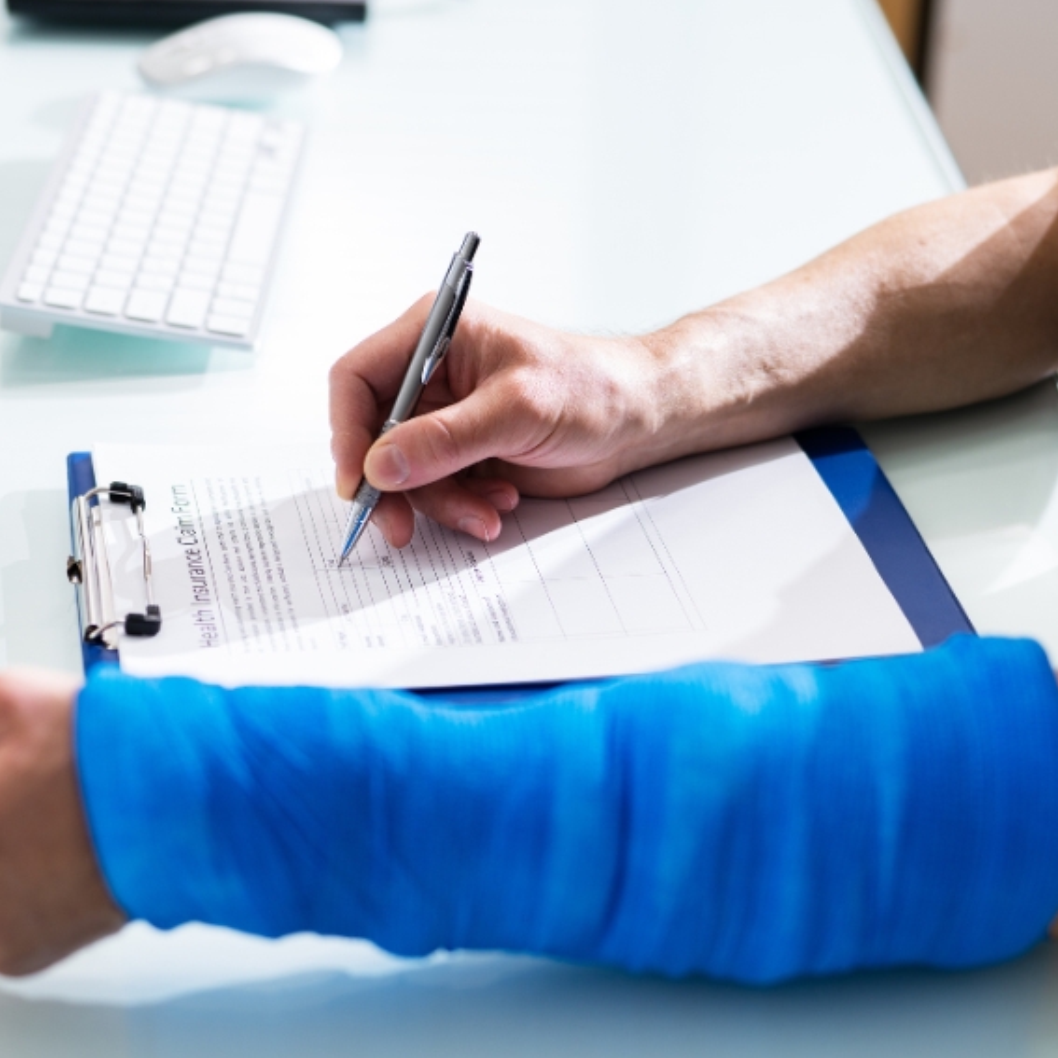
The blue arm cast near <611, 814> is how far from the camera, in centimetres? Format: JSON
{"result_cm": 68.9}
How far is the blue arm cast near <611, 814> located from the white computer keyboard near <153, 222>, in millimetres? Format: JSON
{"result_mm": 447}
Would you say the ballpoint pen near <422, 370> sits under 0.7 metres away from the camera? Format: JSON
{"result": false}
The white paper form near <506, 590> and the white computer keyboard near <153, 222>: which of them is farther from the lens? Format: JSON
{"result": "white computer keyboard"}
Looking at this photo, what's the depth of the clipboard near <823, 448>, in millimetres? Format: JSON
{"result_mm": 932}
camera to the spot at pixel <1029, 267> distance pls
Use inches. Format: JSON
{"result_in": 38.4}
